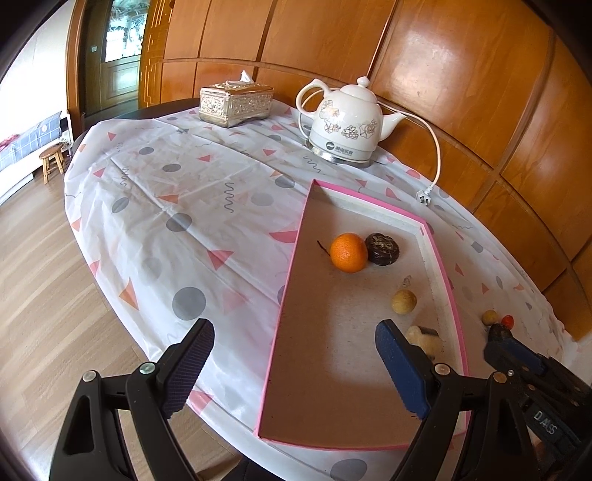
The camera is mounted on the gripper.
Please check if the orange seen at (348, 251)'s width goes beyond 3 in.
no

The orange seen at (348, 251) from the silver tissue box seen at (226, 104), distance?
17.4 in

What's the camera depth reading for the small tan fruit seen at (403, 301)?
8.0 in

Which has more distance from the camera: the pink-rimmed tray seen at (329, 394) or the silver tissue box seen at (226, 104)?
the silver tissue box

